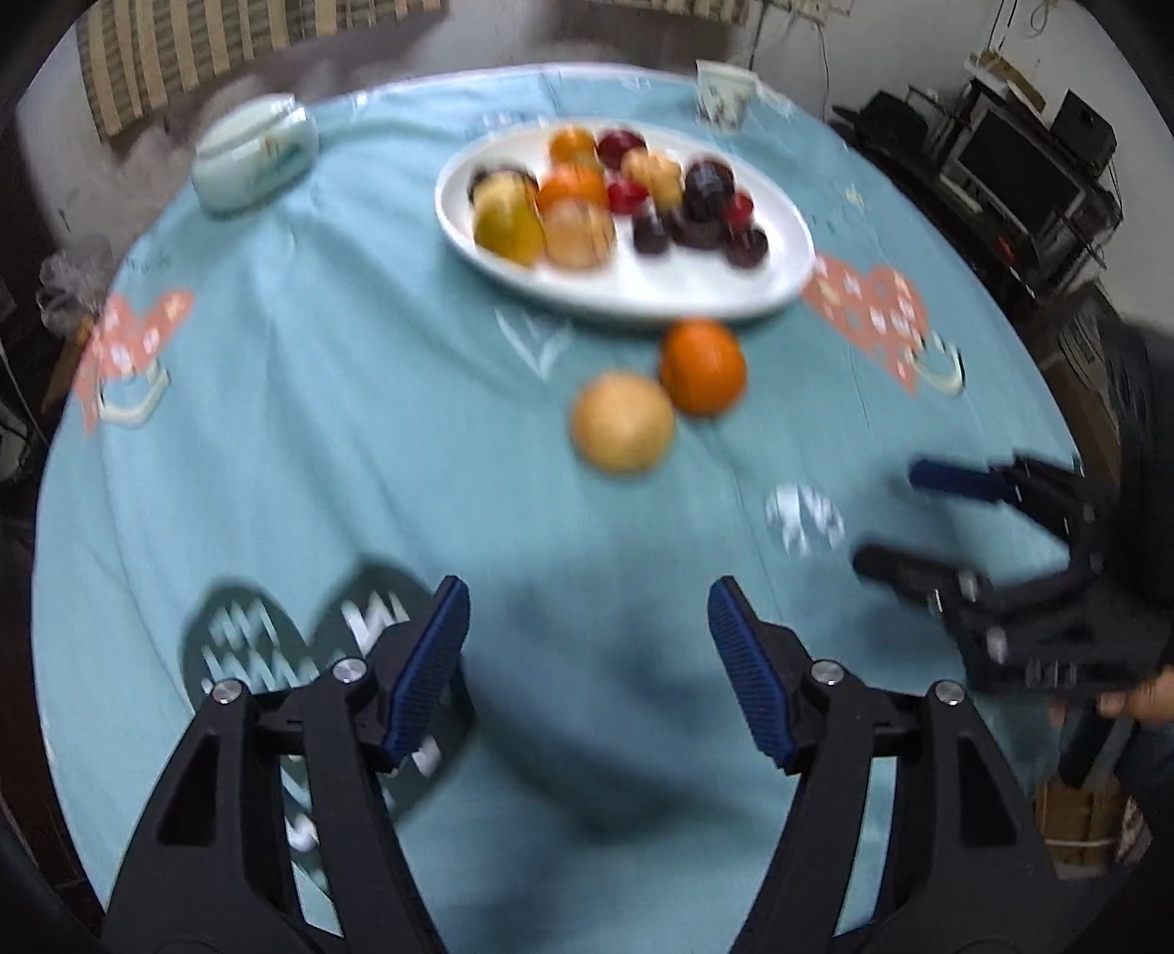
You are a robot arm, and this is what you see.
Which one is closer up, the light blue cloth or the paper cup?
the light blue cloth
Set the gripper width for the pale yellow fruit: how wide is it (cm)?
4.6 centimeters
